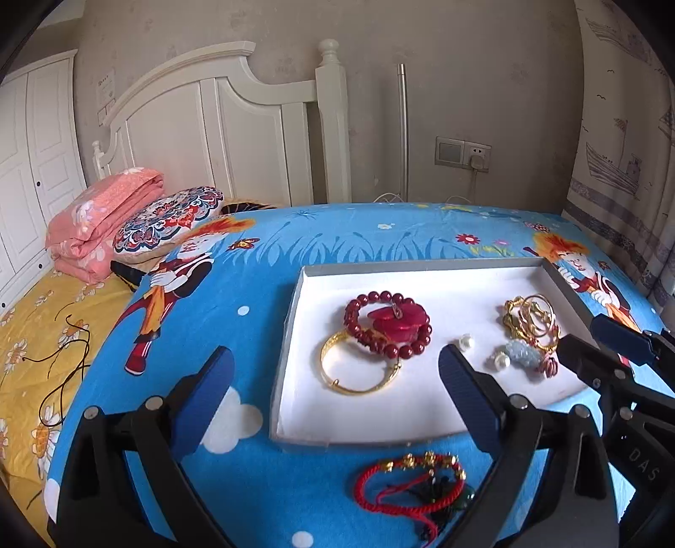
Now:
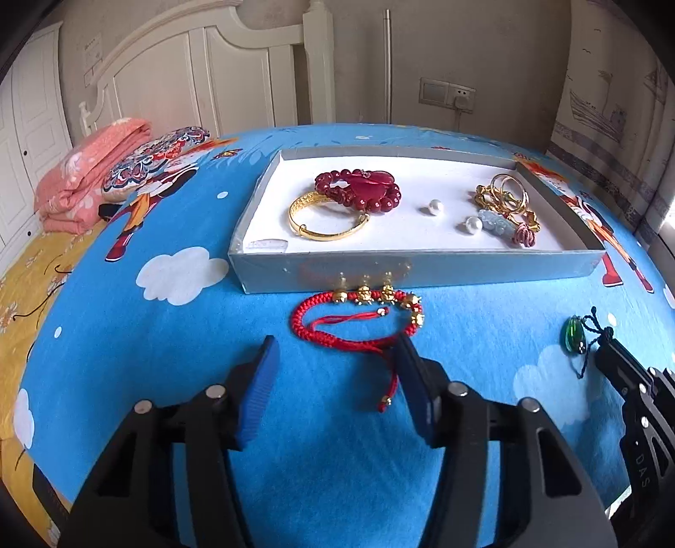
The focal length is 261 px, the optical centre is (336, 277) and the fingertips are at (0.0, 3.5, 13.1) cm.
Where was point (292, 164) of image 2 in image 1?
[317, 282]
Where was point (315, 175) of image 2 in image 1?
[344, 308]
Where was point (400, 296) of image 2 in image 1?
[440, 459]
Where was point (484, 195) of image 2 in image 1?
[513, 315]
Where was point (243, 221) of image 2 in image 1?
[278, 386]
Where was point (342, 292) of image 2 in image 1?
[389, 462]
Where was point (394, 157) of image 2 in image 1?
[423, 272]
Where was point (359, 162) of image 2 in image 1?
[387, 280]
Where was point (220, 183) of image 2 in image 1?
[239, 292]
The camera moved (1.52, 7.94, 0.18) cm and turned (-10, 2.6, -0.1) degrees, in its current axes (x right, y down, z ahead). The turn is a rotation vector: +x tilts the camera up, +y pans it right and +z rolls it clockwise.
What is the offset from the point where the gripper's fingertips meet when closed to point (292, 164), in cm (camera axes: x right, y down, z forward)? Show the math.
Match in image 1: (317, 282)
Lens distortion: too large to triangulate
Depth ≈ 25.3 cm
Right of the camera ≈ -4.6 cm
Down from the camera ≈ -11.9 cm
From the fingertips = (right, down, depth) - fingertips = (-4.6, -11.9, 25.3) - (0.0, 3.5, 13.1) = (-4.6, -15.4, 12.2) cm
Would closing now pinch that exact spot? no
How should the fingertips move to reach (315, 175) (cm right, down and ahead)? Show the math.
Match in image 1: (344, 308)
Lens distortion: small
Corrected for the turn = (344, 308) rotated by (10, -2.6, 0.1) degrees = (332, 262)
Disparity in y = 262 - 175 = 87 px
Pixels from centre = 262 - 277 = -15 px
Depth = (focal length × move down - pixels from centre × move ahead) / disparity = (261 × 7.94 - (-15) × 0.18) / 87 = (2072.34 - (-2.7)) / 87 = 2075.04 / 87 = 23.9 cm
Right of the camera ≈ -2.0 cm
Down from the camera ≈ -9.8 cm
From the fingertips = (right, down, depth) - fingertips = (-2.0, -9.8, 23.9) - (0.0, 3.5, 13.1) = (-2.0, -13.3, 10.8) cm
Would closing now pinch that exact spot? no
